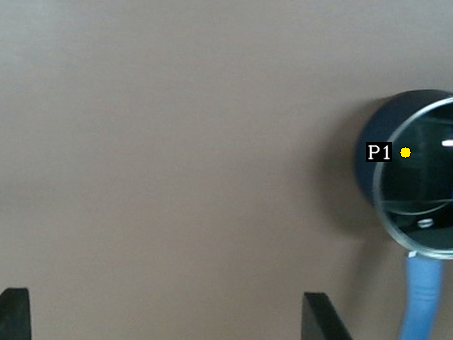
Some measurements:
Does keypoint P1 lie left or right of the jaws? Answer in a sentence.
Compared with the jaws, keypoint P1 is off to the right.
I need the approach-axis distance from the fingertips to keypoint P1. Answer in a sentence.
Along the gripper's pointing direction, keypoint P1 lies ahead of the fingertips by 0.351 meters.
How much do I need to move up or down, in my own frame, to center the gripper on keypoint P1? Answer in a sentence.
Relative to where the jaws point in the wrist view, keypoint P1 is 0.022 meters up.
